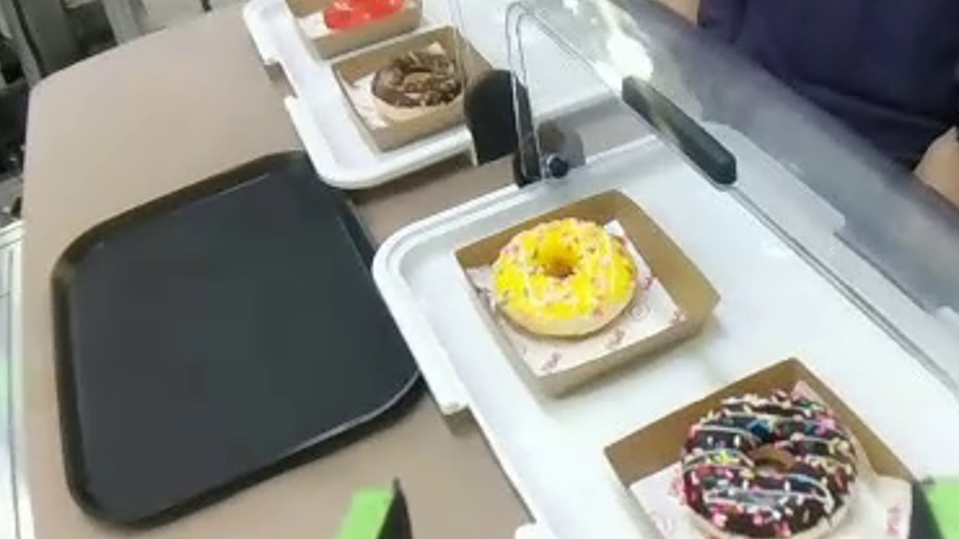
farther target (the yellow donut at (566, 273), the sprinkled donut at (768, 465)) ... The yellow donut
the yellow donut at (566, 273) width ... 9.0 cm
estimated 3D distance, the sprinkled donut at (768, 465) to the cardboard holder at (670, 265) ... 17.3 cm
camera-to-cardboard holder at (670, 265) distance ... 59.9 cm
